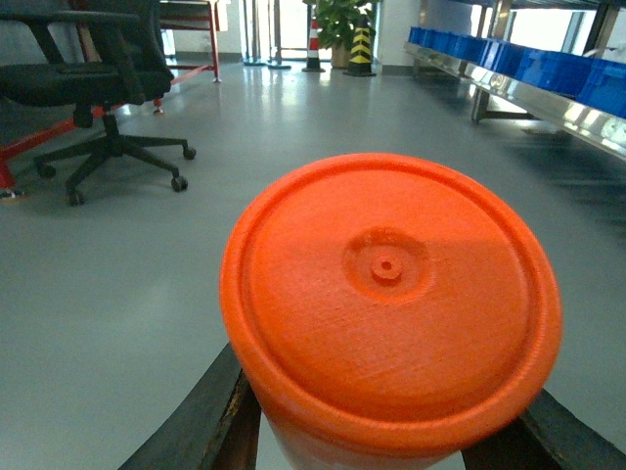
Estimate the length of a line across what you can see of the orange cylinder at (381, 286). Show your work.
Physical span ≈ 5.0 cm
Edge pixels: (319, 160), (461, 448)
Span in the image = √((461 − 319)² + (448 − 160)²) = 321 px
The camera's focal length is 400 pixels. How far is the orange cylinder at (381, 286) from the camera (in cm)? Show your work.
Distance from the camera = focal length × physical span ÷ span in the image = 400 × 5.0 ÷ 321 = 6.2 cm
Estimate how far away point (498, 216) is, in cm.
6.6
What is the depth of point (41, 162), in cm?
160.6
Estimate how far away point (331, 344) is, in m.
0.059
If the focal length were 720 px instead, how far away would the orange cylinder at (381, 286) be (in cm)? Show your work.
Distance from the camera = focal length × physical span ÷ span in the image = 720 × 5.0 ÷ 321 = 11.2 cm
